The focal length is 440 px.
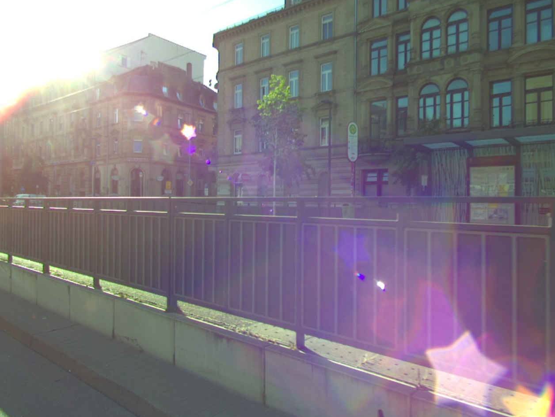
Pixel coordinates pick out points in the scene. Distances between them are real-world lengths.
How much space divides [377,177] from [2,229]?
25.4 metres

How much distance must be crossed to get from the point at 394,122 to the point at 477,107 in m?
5.33

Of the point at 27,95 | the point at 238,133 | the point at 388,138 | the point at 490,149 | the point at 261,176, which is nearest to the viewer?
the point at 490,149

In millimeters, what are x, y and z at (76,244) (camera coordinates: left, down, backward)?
(2370, 406, -5063)

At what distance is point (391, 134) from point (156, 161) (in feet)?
98.7

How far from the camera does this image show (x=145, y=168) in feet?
159

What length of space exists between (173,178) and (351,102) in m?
28.4

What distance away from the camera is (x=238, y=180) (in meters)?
43.7

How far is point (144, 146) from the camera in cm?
4856

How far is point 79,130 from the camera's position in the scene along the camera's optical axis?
54.4m

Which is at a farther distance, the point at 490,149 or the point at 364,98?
the point at 364,98

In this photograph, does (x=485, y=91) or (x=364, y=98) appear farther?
(x=364, y=98)

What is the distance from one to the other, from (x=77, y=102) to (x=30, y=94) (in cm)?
1645

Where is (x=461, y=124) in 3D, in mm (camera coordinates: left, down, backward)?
(-10196, -4582, -25140)

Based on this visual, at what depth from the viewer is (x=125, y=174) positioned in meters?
48.2

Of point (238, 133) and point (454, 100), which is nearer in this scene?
point (454, 100)

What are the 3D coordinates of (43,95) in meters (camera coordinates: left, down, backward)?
(35.17, -16.38, -63.28)

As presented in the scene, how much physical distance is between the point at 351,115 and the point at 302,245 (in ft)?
60.7

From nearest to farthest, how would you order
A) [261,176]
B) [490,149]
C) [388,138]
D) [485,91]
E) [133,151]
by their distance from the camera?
[490,149] → [485,91] → [388,138] → [261,176] → [133,151]

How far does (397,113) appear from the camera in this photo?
2847cm

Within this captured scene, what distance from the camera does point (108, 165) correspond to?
166 ft

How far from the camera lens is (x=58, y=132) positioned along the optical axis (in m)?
59.6

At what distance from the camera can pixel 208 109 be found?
57887mm
